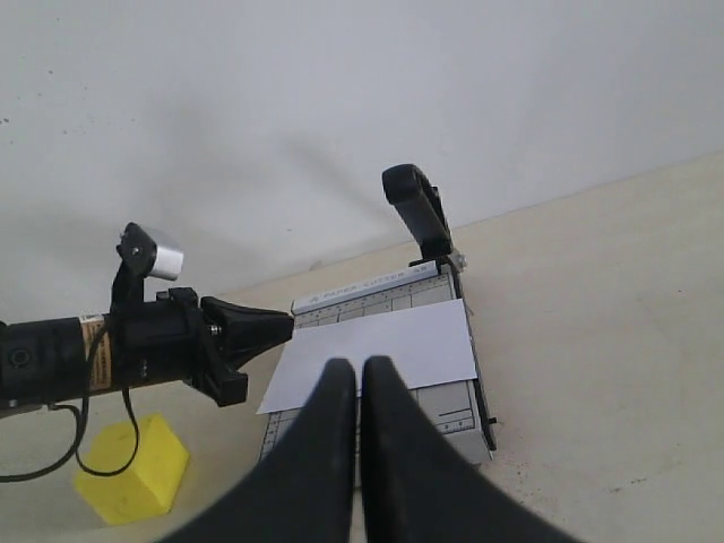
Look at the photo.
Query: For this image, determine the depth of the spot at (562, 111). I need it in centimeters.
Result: 63.1
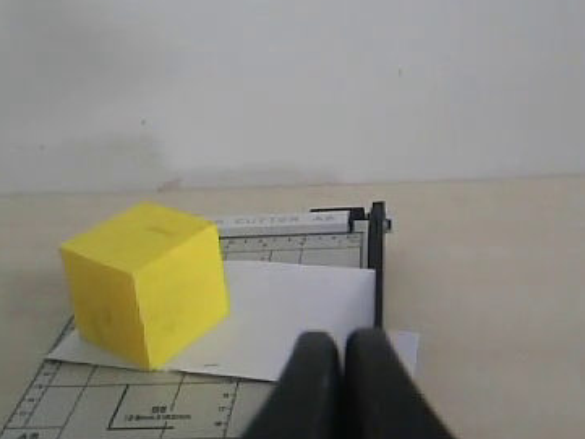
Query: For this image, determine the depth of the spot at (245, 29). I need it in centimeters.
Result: 64.4
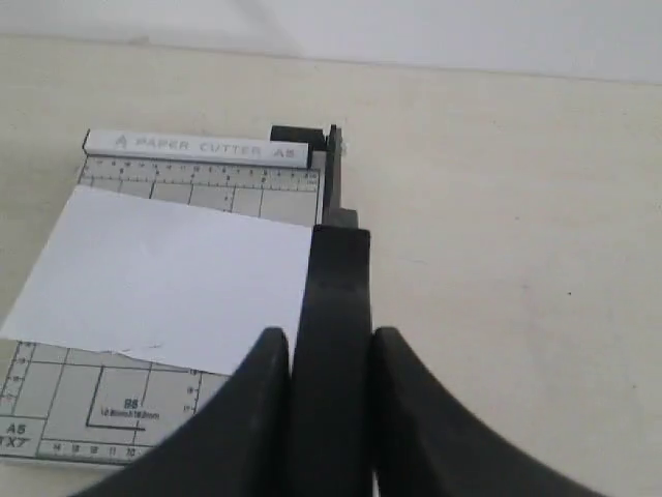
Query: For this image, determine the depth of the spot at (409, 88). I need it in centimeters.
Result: 47.0
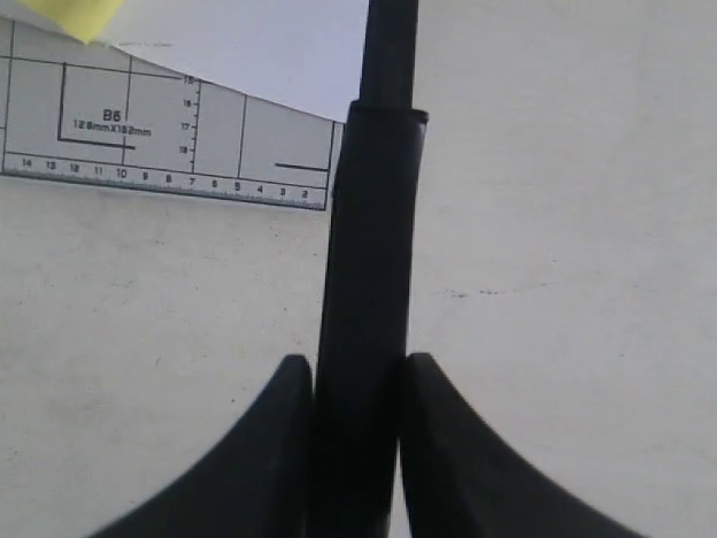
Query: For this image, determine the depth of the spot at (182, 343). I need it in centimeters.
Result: 29.8
